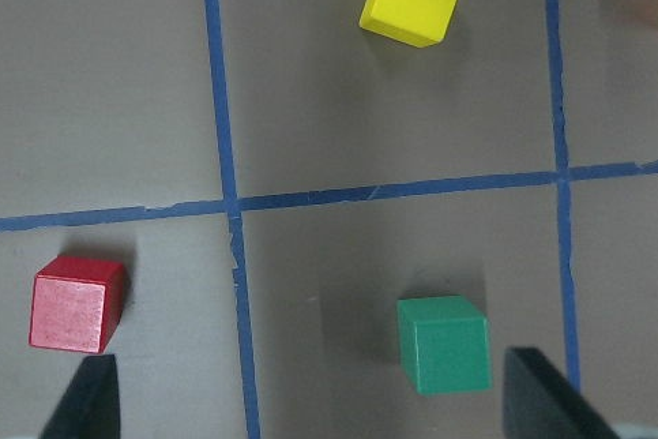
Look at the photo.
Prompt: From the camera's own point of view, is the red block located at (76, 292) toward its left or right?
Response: left

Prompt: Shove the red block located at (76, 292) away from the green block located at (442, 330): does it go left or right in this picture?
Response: left

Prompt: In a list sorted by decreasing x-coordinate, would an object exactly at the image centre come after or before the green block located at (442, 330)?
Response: after

